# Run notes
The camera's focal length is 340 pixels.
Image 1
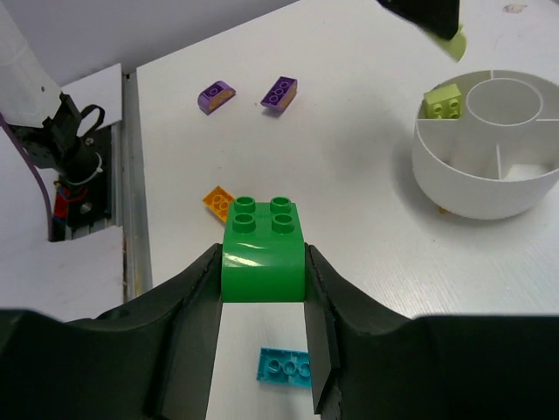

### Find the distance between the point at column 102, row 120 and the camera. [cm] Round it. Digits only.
64

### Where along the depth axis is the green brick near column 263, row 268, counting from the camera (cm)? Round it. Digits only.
13

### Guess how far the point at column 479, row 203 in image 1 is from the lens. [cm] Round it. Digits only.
34

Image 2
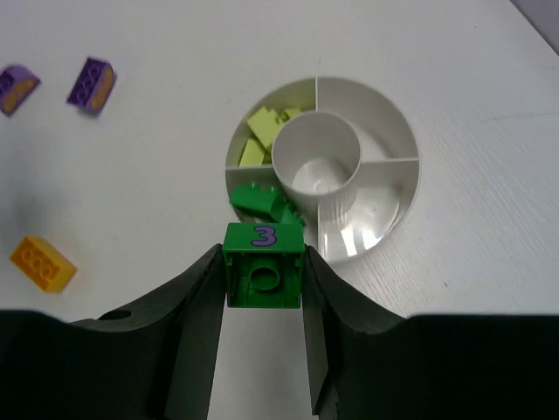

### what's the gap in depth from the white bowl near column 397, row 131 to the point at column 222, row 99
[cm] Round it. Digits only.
12

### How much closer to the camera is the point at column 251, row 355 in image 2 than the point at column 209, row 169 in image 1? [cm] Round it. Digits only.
19

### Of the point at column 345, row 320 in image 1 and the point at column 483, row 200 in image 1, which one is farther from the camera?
point at column 483, row 200 in image 1

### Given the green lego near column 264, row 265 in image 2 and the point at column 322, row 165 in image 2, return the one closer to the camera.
green lego near column 264, row 265 in image 2

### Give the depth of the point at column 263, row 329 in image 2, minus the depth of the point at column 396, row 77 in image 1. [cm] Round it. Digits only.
-19

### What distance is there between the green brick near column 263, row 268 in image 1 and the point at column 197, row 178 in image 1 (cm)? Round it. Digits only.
42

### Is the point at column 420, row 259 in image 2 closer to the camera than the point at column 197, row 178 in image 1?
Yes

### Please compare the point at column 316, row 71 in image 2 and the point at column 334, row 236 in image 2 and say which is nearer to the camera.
point at column 334, row 236 in image 2

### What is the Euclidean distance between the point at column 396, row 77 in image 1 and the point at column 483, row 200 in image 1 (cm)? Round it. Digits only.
28

